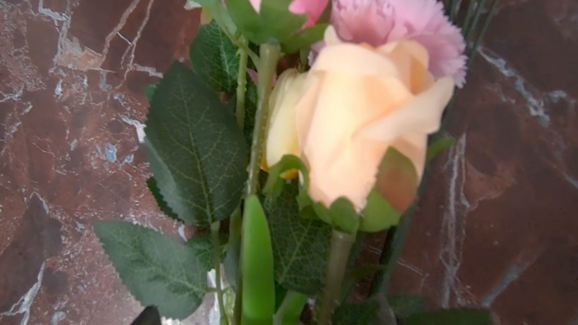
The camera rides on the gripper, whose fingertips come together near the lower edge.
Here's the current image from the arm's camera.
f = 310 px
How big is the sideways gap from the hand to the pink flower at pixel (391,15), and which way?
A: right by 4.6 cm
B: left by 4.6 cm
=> A
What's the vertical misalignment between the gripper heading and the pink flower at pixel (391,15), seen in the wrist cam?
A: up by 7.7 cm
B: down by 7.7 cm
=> A
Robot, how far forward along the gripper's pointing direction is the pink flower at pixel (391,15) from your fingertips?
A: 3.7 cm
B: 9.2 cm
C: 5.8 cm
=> C
